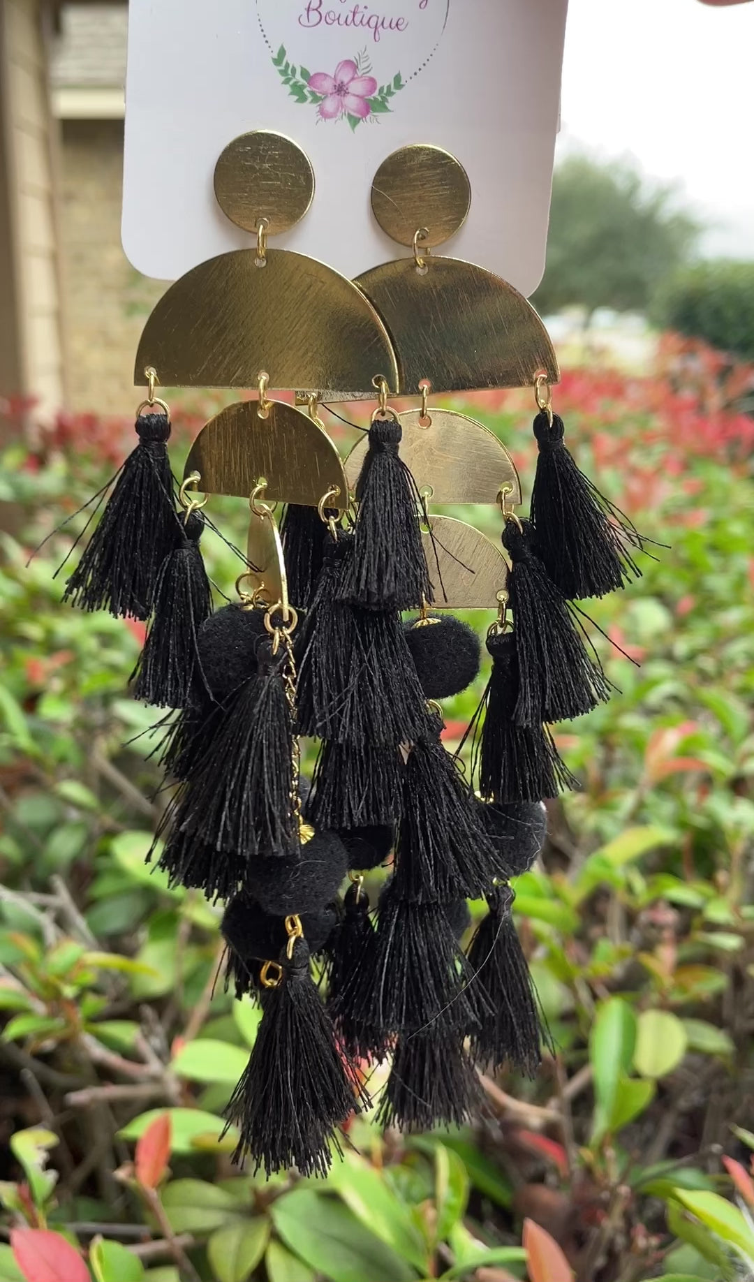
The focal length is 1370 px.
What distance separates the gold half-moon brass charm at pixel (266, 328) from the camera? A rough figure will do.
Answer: About 21 cm.
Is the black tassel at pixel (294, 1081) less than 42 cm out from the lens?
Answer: Yes.
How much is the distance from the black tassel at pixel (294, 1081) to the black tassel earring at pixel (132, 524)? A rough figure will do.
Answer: Straight line: 9 cm.
